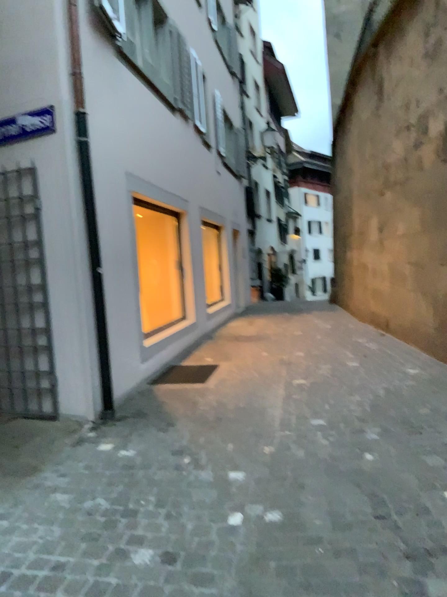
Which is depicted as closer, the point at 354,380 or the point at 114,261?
the point at 114,261

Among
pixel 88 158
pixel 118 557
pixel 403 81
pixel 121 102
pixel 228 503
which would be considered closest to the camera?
pixel 403 81

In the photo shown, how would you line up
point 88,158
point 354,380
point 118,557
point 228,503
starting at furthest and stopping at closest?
point 354,380, point 88,158, point 228,503, point 118,557

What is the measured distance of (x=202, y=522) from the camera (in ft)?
8.18

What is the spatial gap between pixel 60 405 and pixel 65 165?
2.00 meters

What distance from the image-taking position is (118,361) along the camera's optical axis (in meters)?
4.38

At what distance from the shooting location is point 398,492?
2650 millimetres

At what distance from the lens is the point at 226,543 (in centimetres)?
231

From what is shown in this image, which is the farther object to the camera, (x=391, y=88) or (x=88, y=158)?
(x=88, y=158)

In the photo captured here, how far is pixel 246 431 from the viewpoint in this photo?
379cm

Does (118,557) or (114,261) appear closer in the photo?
(118,557)

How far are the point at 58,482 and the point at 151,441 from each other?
0.81 metres

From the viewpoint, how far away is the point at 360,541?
2.24 m

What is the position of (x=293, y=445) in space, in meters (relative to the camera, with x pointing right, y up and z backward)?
(0.49, -1.07, -3.45)

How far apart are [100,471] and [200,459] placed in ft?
2.12

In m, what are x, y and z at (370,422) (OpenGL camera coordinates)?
(1.12, -0.99, -3.77)

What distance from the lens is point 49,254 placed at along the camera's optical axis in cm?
417

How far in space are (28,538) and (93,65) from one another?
354cm

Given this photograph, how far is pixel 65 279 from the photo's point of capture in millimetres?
4117

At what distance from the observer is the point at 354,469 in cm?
299

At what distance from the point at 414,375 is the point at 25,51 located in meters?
4.62

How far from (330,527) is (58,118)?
3.53 m

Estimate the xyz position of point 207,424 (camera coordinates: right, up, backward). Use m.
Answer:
(-0.12, -1.06, -3.99)
